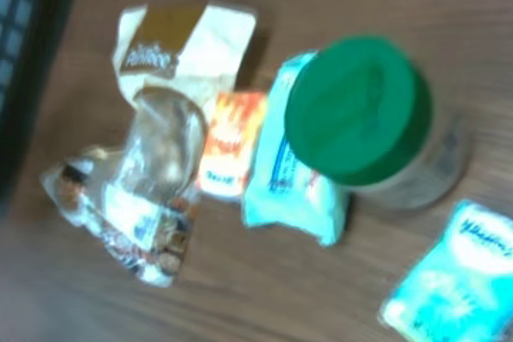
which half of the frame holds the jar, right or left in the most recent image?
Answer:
Right
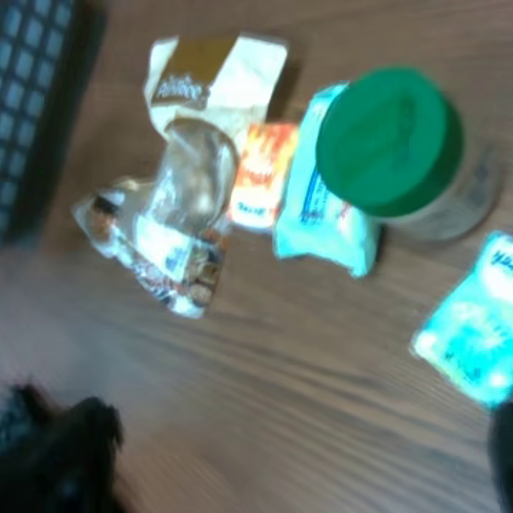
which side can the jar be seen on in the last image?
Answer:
Right
